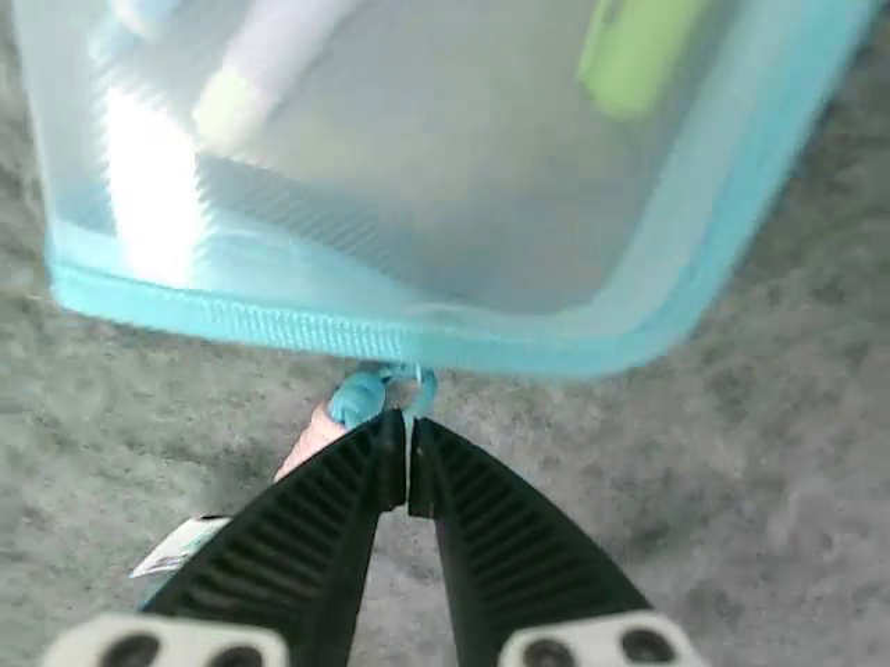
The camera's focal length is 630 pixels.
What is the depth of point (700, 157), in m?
0.127
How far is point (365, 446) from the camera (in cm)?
12.2
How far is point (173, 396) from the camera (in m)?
0.167
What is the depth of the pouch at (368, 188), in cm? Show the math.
Actual size: about 15.6 cm
Endpoints: (43, 188), (776, 188)
Apparent size = 776 - 43 = 733 px
Distance from the camera = focal length * actual size / apparent size = 630 * 15.6 / 733 = 13.4 cm
